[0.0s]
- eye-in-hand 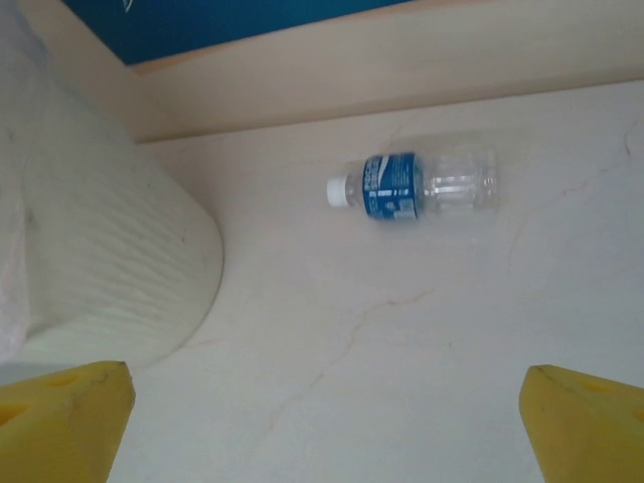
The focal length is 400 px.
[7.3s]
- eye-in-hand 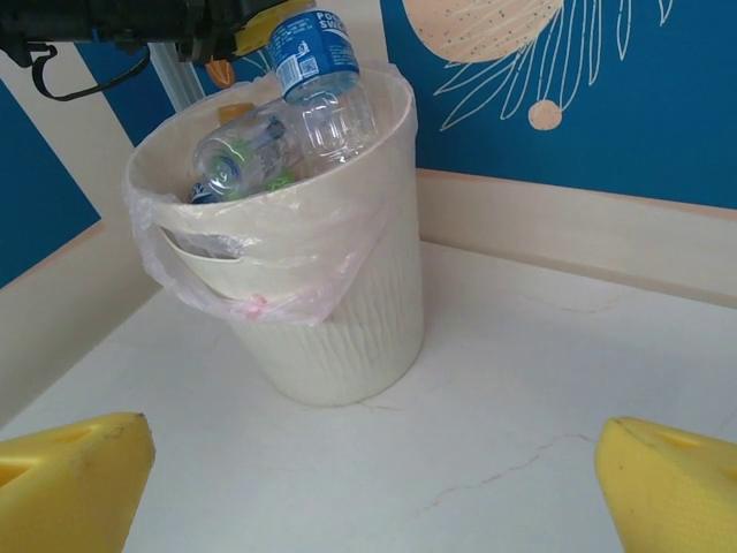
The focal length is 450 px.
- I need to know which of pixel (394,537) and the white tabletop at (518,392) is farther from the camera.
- the white tabletop at (518,392)
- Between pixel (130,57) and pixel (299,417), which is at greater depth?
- pixel (130,57)
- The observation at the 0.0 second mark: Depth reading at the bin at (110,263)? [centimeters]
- about 30.5 centimeters
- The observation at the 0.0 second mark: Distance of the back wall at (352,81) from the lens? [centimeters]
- about 44.0 centimeters
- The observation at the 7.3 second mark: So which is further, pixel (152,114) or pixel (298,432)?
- pixel (152,114)
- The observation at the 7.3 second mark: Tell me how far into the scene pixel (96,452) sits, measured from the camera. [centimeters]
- about 7.7 centimeters
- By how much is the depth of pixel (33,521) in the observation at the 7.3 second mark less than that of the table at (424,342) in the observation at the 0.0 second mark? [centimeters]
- 28.8 centimeters
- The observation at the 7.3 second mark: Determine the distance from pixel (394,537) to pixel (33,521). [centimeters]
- about 41.1 centimeters
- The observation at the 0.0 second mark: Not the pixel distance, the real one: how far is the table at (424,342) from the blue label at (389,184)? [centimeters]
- about 14.4 centimeters
